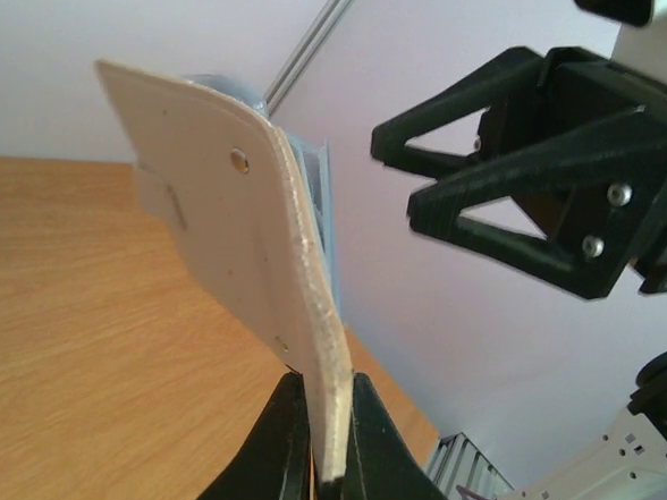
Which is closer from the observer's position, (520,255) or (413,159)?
(520,255)

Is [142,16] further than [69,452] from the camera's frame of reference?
Yes

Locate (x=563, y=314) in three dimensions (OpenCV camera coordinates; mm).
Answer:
(376, 106, 735)

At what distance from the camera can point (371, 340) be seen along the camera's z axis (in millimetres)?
884

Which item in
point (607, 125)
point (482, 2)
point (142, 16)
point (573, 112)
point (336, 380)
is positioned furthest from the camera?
point (482, 2)

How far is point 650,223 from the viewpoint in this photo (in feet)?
0.464

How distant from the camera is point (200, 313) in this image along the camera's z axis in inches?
24.45

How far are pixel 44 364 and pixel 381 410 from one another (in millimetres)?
470

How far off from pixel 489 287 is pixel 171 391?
541 mm

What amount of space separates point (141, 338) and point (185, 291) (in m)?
0.117

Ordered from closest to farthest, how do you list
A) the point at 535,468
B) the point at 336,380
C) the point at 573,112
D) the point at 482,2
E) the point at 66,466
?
the point at 336,380 → the point at 573,112 → the point at 66,466 → the point at 482,2 → the point at 535,468

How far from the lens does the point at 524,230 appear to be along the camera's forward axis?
73.3 centimetres

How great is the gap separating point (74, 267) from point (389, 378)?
21.72 inches

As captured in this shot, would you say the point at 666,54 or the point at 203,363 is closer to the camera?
the point at 666,54

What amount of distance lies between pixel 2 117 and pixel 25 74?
0.221ft

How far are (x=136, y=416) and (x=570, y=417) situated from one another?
67.9cm

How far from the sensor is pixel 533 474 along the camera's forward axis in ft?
2.605

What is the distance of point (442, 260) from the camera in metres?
0.807

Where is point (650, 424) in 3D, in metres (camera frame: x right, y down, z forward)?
(0.275, 0.151, 0.392)

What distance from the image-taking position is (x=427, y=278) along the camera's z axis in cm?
82.4

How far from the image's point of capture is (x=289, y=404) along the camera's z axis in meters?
0.077

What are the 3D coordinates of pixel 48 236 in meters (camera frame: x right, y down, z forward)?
(-0.358, -0.017, 0.543)

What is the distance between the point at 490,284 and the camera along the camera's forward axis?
77.6cm
